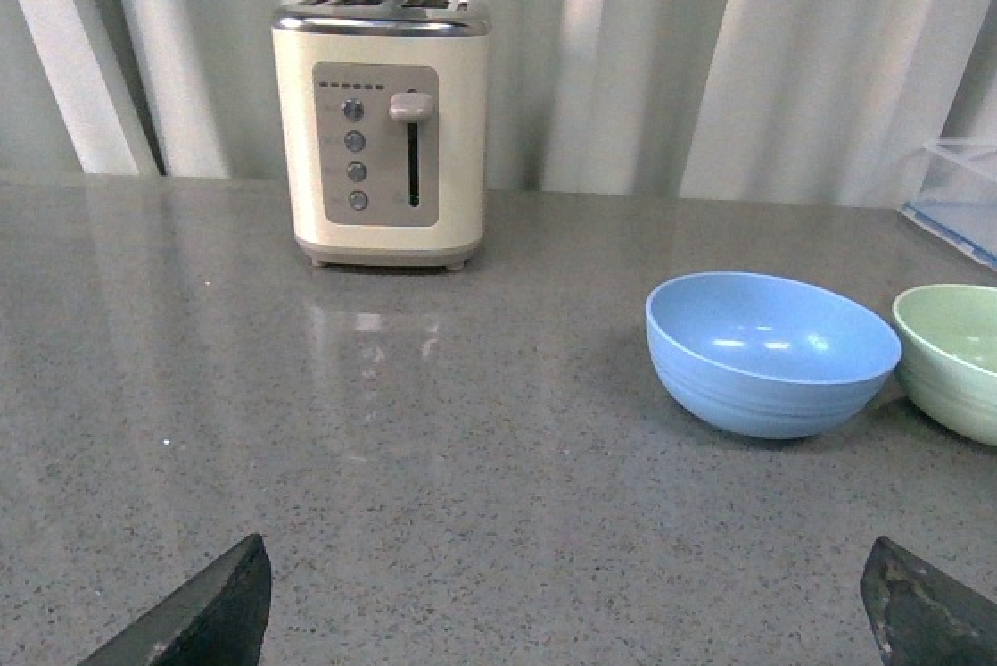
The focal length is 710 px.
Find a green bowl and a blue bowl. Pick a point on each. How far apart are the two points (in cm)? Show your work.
Green bowl: at (983, 347), depth ~ 44.3 cm
Blue bowl: at (776, 357), depth ~ 43.3 cm
Offset in the image plane ~ 13.5 cm
Depth offset = 44.3 - 43.3 = 1.0 cm
Straight-line distance = sqrt(offset in the image plane**2 + depth offset**2) = sqrt(13.5**2 + 1.0**2) = 13.5 cm
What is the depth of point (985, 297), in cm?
44.1
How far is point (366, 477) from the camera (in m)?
0.349
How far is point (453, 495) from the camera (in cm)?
34.0
